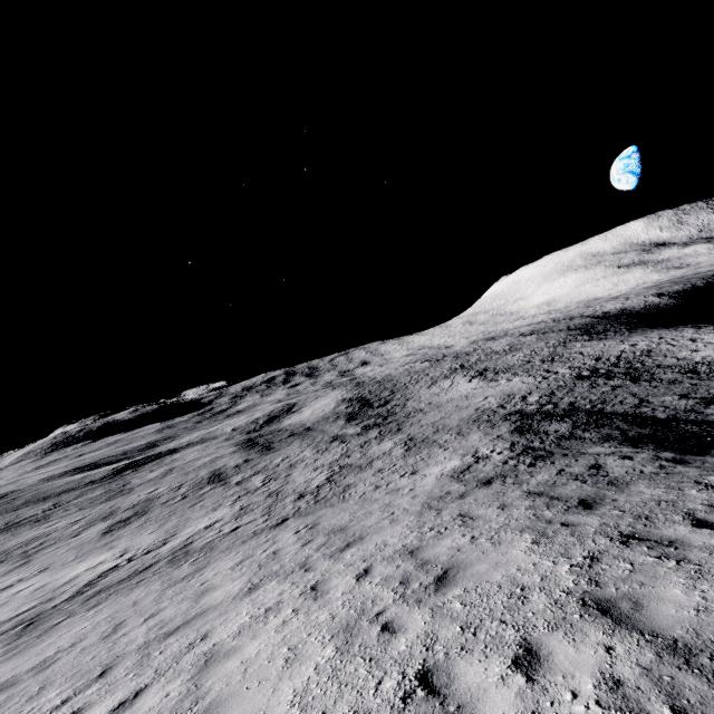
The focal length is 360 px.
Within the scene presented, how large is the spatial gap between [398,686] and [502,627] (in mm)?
1406

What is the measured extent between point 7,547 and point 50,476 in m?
57.6

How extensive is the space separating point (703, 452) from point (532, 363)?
4255 centimetres

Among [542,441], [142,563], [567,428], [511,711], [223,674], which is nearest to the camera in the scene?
[511,711]

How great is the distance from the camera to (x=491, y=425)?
82.7 feet

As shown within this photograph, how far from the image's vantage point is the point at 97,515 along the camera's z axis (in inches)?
1172

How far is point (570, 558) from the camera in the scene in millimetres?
5465

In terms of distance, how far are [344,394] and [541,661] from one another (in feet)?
215

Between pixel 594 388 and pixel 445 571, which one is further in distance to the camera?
pixel 594 388

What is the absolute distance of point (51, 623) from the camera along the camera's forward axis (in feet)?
36.7

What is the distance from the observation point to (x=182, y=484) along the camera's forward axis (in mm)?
32938

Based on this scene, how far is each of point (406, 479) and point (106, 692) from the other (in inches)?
497

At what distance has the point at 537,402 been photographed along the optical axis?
1167 inches

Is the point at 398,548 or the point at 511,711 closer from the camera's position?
the point at 511,711

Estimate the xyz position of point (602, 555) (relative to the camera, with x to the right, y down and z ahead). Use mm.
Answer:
(3658, 2945, 5309)

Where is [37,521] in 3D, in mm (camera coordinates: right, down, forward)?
(-30189, 15542, 33719)

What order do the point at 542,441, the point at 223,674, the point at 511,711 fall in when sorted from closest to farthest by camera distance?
the point at 511,711
the point at 223,674
the point at 542,441

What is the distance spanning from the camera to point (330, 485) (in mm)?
19672

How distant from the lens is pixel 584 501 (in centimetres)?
812

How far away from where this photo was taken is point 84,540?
2345 cm

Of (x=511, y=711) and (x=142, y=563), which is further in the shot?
(x=142, y=563)

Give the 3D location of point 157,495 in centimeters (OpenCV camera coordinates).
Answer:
(-1736, 1211, 3112)

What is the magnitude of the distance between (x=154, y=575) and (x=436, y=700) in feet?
43.6
